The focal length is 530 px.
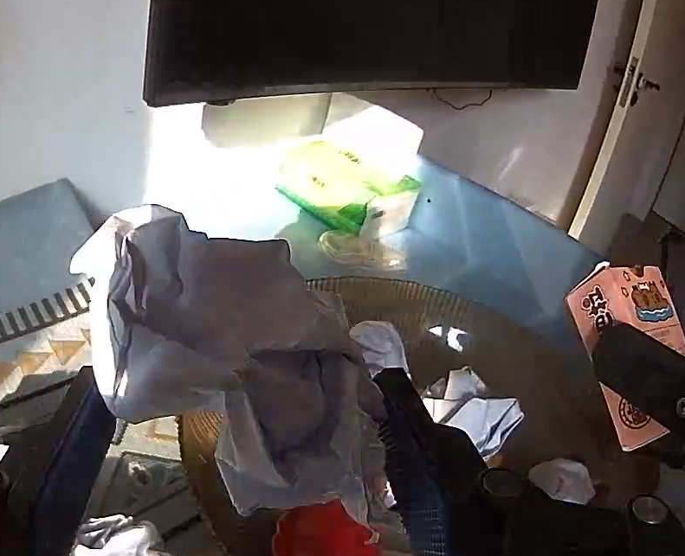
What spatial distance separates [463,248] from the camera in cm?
57.4

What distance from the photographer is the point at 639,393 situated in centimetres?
13.9

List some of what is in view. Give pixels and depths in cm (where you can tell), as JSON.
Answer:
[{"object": "crumpled white paper ball", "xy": [228, 347], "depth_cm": 10.6}, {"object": "green tissue pack", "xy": [345, 187], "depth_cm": 53.8}, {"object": "amber wire basket", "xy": [210, 494]}, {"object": "red packet", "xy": [323, 546], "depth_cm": 20.4}]

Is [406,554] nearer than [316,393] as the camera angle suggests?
No

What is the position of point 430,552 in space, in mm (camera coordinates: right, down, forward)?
(16, 45, 80)

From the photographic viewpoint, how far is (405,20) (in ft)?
1.53

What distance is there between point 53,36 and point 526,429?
43.1 centimetres

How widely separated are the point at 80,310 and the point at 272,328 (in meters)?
0.31

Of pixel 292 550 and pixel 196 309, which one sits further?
pixel 292 550

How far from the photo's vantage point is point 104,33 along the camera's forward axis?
1.175 feet

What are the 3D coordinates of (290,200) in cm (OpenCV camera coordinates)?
(-5.8, -8.8, 59.5)

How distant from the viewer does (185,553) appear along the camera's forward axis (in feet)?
0.80

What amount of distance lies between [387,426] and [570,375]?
276 mm

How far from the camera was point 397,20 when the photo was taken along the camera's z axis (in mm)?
456

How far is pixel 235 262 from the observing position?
0.12 m

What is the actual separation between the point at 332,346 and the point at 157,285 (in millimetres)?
40

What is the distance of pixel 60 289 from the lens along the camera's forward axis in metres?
0.37

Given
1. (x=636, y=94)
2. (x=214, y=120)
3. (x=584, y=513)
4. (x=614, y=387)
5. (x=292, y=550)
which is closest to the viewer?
(x=584, y=513)
